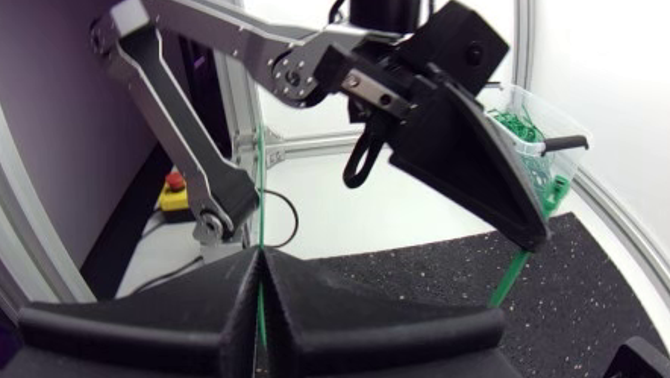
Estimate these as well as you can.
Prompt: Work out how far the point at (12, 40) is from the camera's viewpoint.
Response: 823 mm

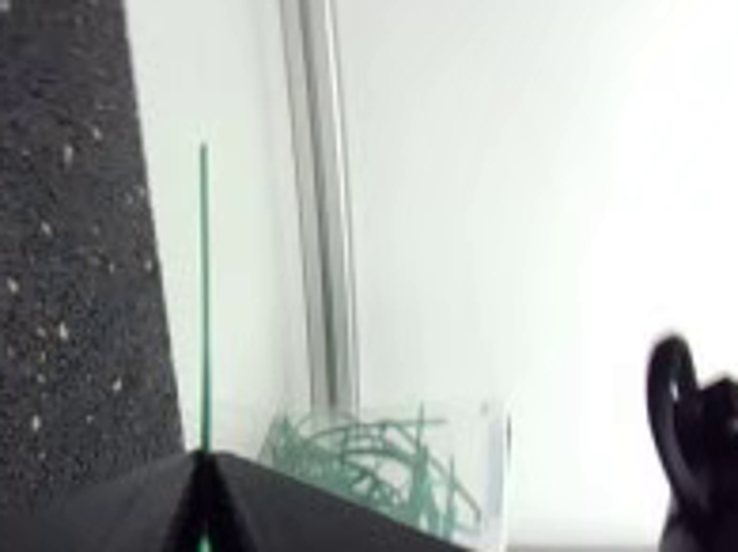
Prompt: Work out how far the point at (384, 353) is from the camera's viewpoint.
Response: 834 mm

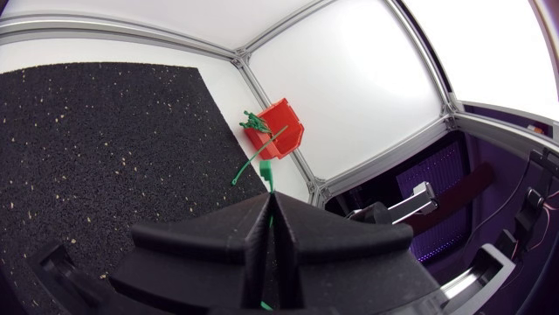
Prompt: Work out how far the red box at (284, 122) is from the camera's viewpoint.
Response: 749 mm

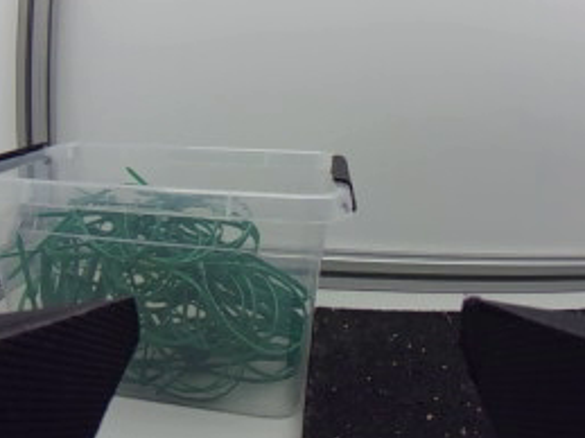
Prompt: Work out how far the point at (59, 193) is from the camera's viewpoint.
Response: 315 mm

